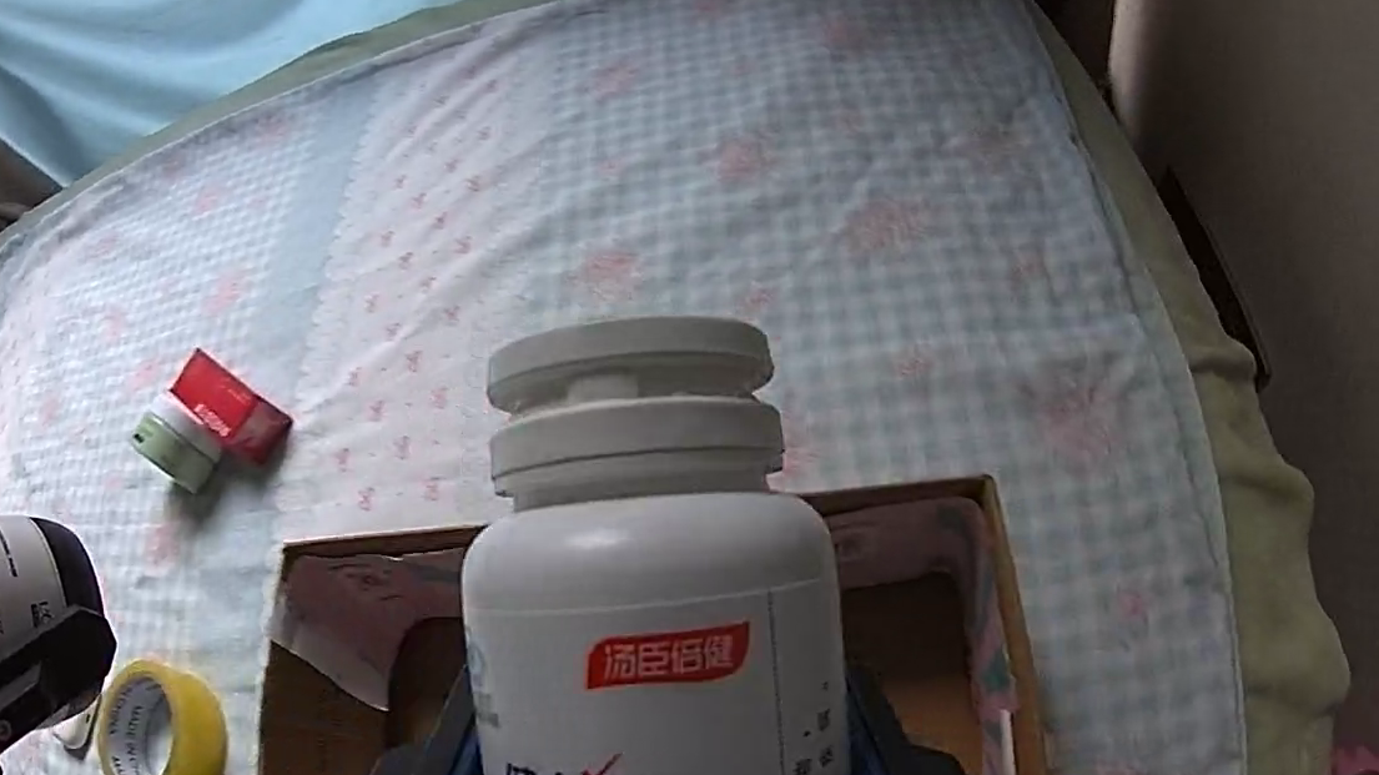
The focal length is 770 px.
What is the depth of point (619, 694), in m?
0.078
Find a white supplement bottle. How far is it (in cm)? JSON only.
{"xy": [665, 736], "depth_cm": 7.8}
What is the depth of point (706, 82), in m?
0.512
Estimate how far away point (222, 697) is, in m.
0.421
